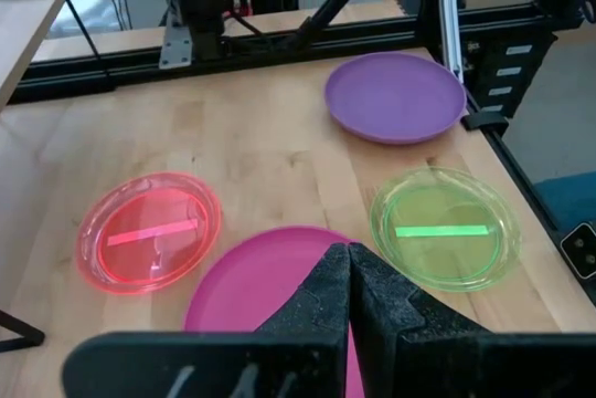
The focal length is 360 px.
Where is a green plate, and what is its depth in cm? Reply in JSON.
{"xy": [446, 232], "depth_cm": 38.5}
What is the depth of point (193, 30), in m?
0.540
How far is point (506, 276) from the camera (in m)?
0.352
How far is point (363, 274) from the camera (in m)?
0.083
